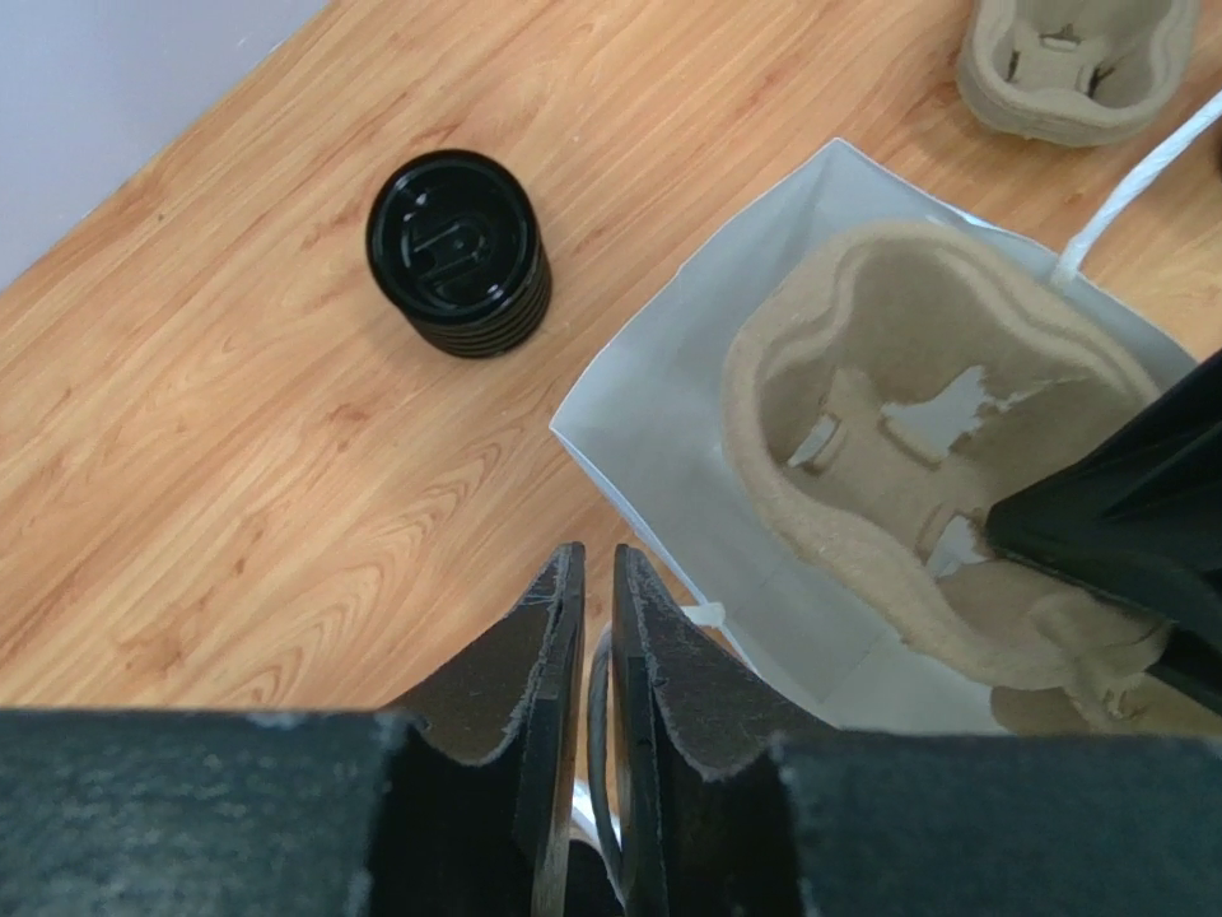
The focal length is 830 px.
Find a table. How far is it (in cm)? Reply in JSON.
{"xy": [253, 497], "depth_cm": 51.2}
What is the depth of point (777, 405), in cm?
19.3
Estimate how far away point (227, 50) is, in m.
0.541
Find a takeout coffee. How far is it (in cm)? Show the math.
Location: (458, 252)
Edges: (427, 153), (486, 359)
Size in the image = sqrt((486 - 427)^2 + (359 - 153)^2) = 214 px
True size ≈ 11.5 cm
Distance from the camera = focal length * true size / size in the image = 830 * 11.5 / 214 = 44.6 cm
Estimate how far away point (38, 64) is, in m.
0.467
